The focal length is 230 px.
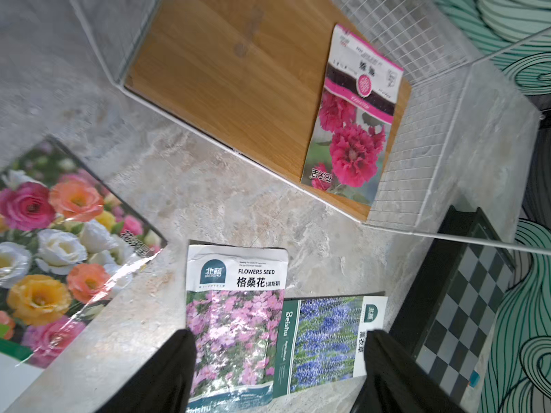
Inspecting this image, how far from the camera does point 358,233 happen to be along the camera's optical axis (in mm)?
316

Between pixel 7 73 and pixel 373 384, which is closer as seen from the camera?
pixel 373 384

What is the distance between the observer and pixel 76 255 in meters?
0.193

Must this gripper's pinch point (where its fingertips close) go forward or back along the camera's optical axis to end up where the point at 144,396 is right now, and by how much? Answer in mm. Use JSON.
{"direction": "back", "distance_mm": 34}

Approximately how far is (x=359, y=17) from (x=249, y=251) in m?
0.294

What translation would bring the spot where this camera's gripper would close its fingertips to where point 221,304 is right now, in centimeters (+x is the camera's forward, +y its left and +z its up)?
(14.6, 5.7, -4.4)

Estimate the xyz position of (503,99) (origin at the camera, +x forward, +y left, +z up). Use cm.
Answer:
(44.7, -44.7, 19.5)

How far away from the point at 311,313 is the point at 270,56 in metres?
0.279

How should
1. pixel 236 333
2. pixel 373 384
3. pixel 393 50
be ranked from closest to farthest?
pixel 373 384 → pixel 236 333 → pixel 393 50

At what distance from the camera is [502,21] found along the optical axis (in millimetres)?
367

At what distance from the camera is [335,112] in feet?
0.887

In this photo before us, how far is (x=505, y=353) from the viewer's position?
524mm

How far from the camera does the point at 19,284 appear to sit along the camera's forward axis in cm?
18.0

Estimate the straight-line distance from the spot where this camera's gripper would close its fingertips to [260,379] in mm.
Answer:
220

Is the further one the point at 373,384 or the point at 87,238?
the point at 87,238

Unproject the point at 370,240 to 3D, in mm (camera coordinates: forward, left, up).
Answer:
(326, -135, -45)

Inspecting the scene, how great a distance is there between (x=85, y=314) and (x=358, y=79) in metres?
0.358

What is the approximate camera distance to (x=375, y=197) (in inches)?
12.11

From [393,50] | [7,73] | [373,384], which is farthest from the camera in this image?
[393,50]

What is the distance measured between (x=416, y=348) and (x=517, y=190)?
0.423 metres

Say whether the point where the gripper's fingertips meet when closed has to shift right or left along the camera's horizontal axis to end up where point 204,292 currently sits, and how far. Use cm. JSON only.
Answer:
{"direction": "left", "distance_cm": 7.3}

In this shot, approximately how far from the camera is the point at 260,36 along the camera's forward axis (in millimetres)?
233

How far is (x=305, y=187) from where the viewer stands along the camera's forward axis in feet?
0.885

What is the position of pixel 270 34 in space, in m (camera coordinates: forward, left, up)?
(0.237, 0.005, 0.163)

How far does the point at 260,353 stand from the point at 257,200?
0.165 m

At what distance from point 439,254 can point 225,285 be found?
13.45 inches

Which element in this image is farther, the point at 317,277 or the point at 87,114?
the point at 317,277
